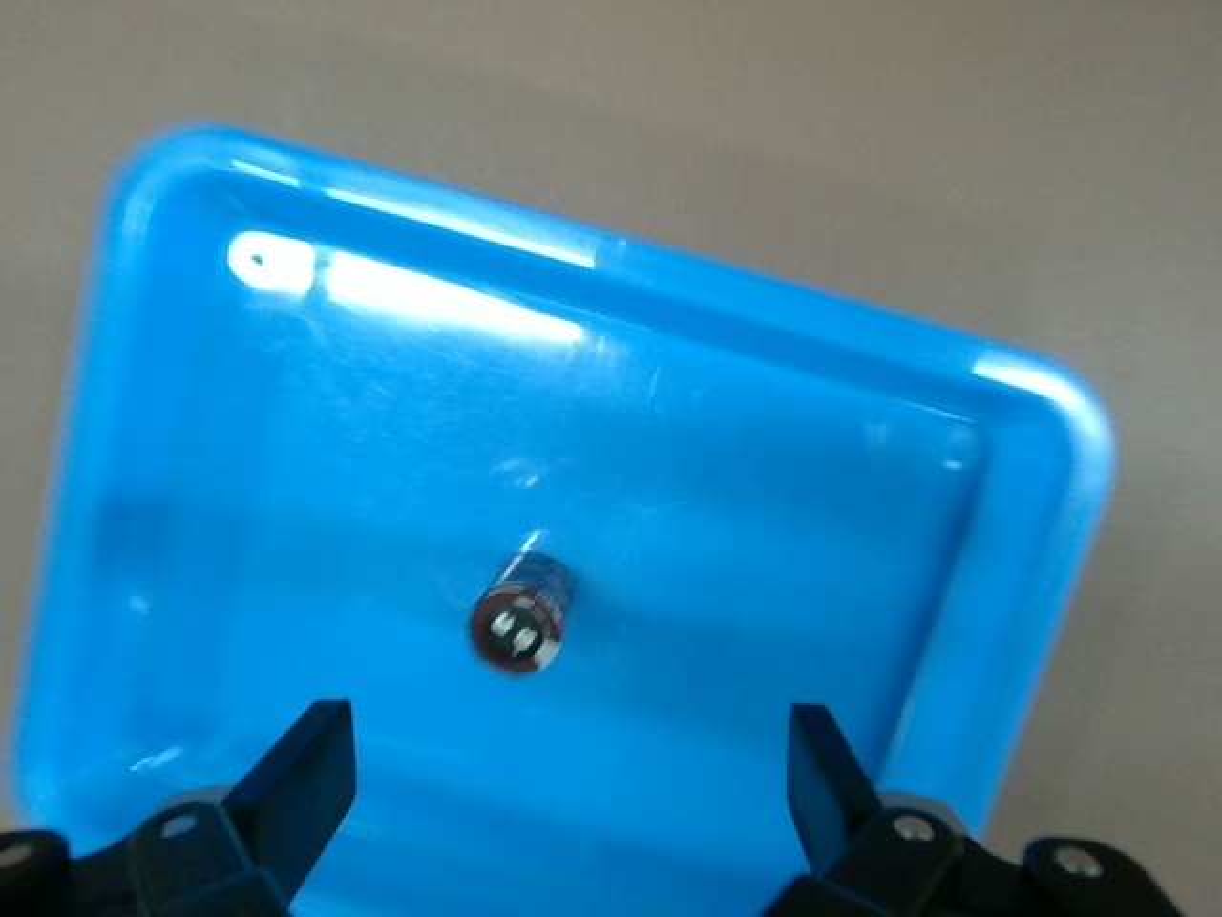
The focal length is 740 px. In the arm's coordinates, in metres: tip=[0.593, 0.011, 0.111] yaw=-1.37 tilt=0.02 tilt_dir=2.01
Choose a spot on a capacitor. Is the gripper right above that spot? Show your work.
Capacitor: pixel (520, 610)
Going straight down, the gripper lands at: (595, 606)
Gap right in the image ≈ -0.021 m
Gap up in the image ≈ 0.011 m
Image right, in the arm's axes = (cos(yaw), sin(yaw)) = (cos(-1.37), sin(-1.37)) = (0.199, -0.980)
Image up, in the arm's axes = (-sin(yaw), cos(yaw)) = (0.980, 0.199)
Move = gap right · image right + gap up · image up = -0.021 · (0.199, -0.980) + 0.011 · (0.980, 0.199) = (0.007, 0.023) m
Goal = tip + move = (0.593, 0.011) + (0.007, 0.023) = (0.600, 0.034) m
Length of the move = √(0.007² + 0.023²) = 0.024 m
Lined up (within 0.02 m)? 0.024 ≥ 0.02, so no
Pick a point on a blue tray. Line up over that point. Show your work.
Blue tray: pixel (363, 381)
Going straight down, the gripper lands at: (595, 606)
Gap right in the image ≈ -0.082 m
Gap up in the image ≈ 0.085 m
Image right, in the arm's axes = (cos(yaw), sin(yaw)) = (cos(-1.37), sin(-1.37)) = (0.199, -0.980)
Image up, in the arm's axes = (-sin(yaw), cos(yaw)) = (0.980, 0.199)
Move = gap right · image right + gap up · image up = -0.082 · (0.199, -0.980) + 0.085 · (0.980, 0.199) = (0.067, 0.097) m
Goal = tip + move = (0.593, 0.011) + (0.067, 0.097) = (0.660, 0.108) m
Length of the move = √(0.067² + 0.097²) = 0.118 m
Lined up before moving (within 0.02 m)? 0.118 ≥ 0.02, so no
